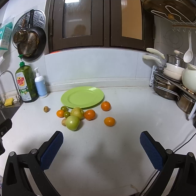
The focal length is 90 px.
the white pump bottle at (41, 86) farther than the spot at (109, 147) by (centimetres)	23
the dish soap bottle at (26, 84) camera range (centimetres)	41
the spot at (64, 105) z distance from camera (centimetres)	44
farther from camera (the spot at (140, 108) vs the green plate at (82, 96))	green plate at (82, 96)
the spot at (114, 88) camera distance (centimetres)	59
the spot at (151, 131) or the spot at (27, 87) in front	spot at (151, 131)
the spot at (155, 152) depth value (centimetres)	6
